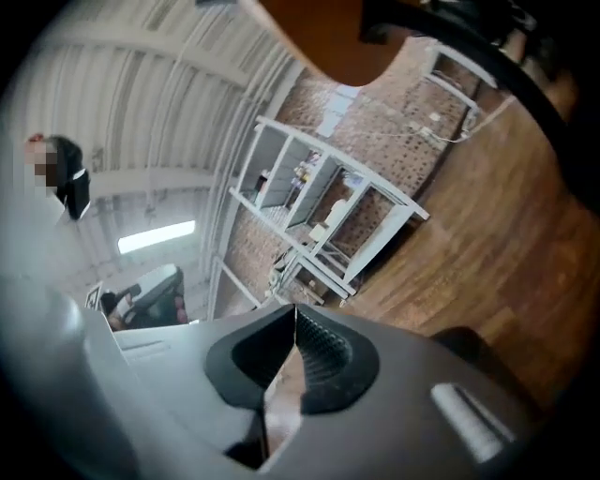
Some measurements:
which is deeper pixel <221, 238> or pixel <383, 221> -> Pixel <221, 238>.
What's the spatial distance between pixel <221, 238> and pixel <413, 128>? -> 3.83 m.
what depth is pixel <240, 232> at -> 2.66 m.
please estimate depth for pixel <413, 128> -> 1.05 m.
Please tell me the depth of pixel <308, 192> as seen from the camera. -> 1.32 m.
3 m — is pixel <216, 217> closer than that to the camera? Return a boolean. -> True
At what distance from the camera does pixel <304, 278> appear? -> 2.16 m.
